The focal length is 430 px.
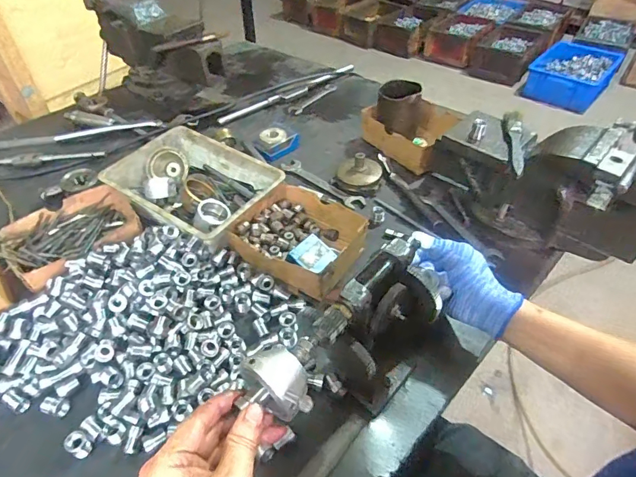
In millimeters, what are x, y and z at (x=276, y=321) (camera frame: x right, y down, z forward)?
(-53, 102, 529)

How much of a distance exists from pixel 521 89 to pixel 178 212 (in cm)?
223.6

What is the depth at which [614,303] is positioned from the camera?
1.380 m

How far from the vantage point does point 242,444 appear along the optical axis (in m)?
0.274

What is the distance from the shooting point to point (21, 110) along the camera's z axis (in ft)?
6.275

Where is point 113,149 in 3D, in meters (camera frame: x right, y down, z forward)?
(-0.405, -0.177, 0.834)

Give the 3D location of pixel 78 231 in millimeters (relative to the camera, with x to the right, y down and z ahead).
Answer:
(-356, -10, 624)

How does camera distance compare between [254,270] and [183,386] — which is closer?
[183,386]

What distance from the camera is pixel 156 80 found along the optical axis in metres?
0.962

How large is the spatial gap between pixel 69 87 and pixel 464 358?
207.9 cm

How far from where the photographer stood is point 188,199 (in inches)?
24.68

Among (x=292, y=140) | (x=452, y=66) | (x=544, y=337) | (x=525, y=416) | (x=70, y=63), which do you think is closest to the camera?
(x=544, y=337)

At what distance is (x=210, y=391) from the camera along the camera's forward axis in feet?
1.510

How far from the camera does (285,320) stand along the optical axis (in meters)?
0.526

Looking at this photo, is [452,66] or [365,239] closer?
[365,239]

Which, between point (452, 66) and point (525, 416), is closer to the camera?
point (525, 416)

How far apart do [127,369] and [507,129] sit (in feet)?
1.984

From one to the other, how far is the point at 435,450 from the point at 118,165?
2.011 ft

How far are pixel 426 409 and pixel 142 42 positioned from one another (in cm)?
90.3

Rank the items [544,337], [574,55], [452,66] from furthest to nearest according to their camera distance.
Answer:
[452,66]
[574,55]
[544,337]

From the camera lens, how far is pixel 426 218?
2.207ft

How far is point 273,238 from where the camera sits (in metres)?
0.617

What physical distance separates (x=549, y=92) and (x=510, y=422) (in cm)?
182.3
